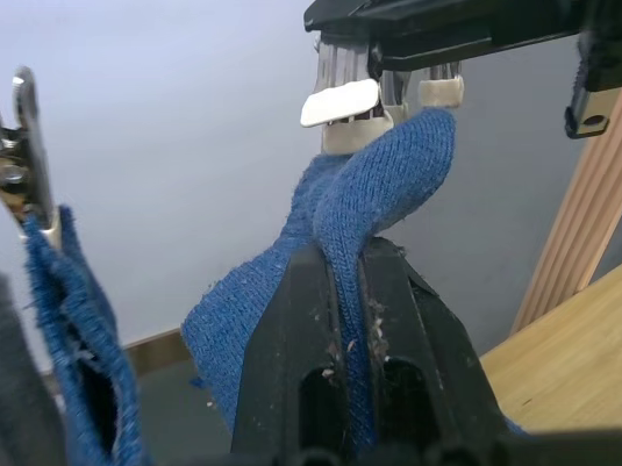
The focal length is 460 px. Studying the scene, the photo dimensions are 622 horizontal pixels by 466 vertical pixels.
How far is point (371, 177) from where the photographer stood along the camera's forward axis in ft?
0.324

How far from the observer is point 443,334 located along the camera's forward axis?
72 mm

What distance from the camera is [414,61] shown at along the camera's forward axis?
0.132 m

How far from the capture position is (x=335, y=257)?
0.091 metres

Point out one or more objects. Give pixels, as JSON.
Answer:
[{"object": "clip", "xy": [16, 170]}]

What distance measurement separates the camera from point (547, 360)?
34.7cm

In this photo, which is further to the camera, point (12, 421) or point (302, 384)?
point (12, 421)

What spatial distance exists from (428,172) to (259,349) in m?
0.055

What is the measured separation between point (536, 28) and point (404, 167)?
0.179 ft

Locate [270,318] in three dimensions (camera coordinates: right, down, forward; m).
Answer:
(-0.007, 0.014, 0.077)

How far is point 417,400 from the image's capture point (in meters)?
0.064

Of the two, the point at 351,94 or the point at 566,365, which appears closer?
the point at 351,94

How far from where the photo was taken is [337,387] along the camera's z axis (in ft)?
0.213

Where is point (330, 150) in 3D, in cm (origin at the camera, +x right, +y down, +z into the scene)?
(0.7, -2.7, 15.2)

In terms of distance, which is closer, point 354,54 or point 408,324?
point 408,324

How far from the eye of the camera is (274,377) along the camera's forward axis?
66mm

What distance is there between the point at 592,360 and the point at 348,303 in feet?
1.145

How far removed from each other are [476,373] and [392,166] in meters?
0.049
